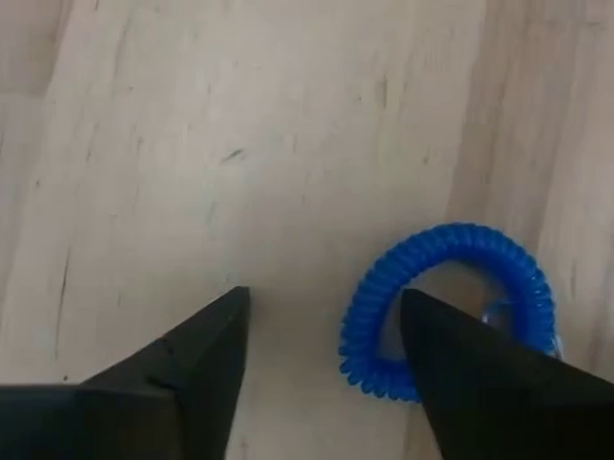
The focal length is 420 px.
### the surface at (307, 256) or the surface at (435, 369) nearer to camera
The surface at (435, 369)

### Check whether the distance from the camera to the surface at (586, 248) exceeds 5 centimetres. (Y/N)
Y

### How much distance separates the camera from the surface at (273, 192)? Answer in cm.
10.9 centimetres

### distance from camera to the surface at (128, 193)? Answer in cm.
10.5 centimetres

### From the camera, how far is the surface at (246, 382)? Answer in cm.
10.8 centimetres

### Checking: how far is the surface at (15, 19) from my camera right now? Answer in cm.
10.2 centimetres

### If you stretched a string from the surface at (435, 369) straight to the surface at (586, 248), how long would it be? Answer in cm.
6.4 centimetres

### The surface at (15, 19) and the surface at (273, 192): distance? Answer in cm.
7.9 centimetres

